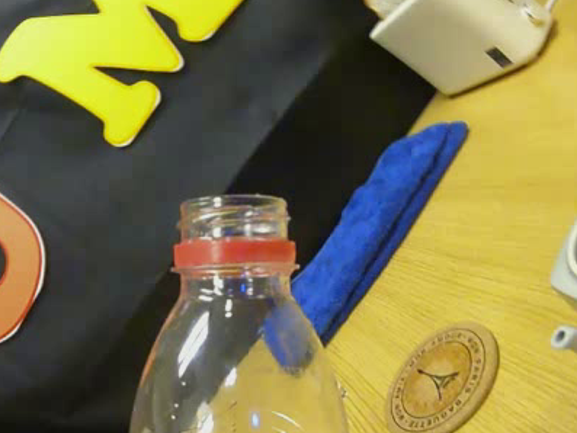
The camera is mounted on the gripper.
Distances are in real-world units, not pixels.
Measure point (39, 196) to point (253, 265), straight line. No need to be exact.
Approx. 59 cm.
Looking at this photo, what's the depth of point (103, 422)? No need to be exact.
Approx. 60 cm.
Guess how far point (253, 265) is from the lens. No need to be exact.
Approx. 10 cm.
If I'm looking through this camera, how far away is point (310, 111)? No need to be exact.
Approx. 60 cm.
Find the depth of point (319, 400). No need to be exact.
Approx. 9 cm.
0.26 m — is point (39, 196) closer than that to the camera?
No.
